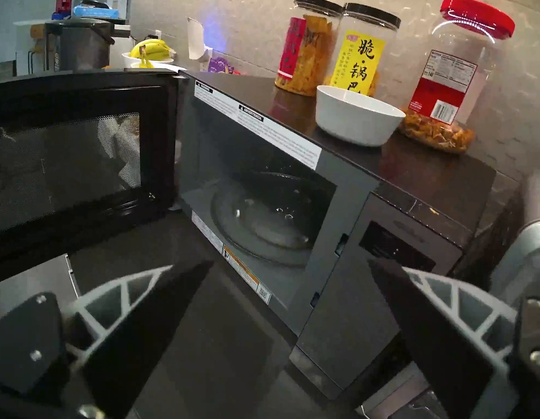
[INFO] front-most of point (333, 378), point (173, 352): Point (333, 378)
[INFO] greater camera distance (point (373, 410), point (272, 367)): Point (272, 367)
[INFO] true distance point (431, 73) to point (373, 410): 46.3 centimetres
[INFO] nearer the camera, point (155, 82) or point (207, 418): Point (207, 418)
[INFO] depth reading for point (431, 73): 34.6 centimetres
[INFO] point (173, 352) → point (272, 367) length: 14.2 centimetres
